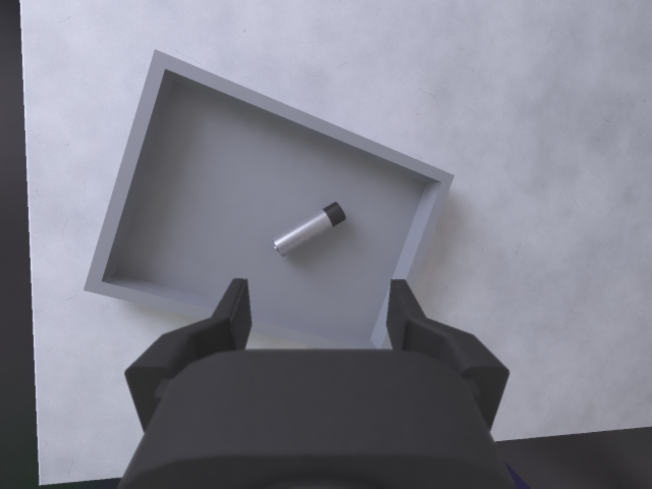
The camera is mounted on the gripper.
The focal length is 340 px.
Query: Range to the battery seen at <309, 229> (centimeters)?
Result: 22.3 cm
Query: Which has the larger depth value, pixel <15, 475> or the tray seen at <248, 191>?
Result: Pixel <15, 475>
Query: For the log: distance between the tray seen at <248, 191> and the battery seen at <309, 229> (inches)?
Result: 1.9 in
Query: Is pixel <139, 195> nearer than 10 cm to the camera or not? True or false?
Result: False
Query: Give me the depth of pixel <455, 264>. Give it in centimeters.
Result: 26.9 cm
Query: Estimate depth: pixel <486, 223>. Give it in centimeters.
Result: 26.9 cm
